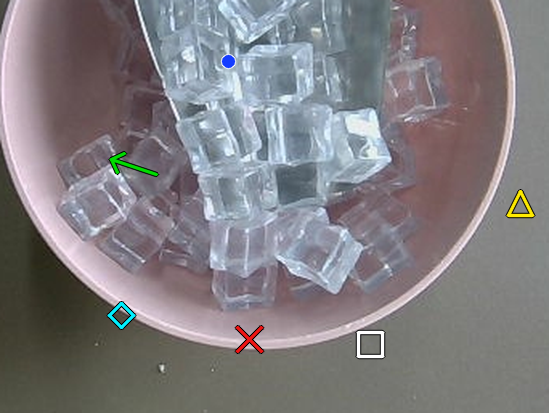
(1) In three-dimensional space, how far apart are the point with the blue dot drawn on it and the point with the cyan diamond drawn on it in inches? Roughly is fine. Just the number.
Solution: 6
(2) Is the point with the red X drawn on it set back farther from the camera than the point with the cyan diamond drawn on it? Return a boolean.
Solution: false
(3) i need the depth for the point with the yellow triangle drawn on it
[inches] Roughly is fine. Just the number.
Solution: 16
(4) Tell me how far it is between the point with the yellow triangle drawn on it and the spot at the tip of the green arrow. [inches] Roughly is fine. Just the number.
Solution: 8
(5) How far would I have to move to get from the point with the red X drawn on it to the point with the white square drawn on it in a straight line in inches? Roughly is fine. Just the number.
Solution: 5
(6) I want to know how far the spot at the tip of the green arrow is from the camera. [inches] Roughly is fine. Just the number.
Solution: 13
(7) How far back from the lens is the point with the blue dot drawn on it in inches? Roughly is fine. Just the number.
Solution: 11
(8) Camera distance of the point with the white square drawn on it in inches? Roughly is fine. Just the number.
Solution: 15
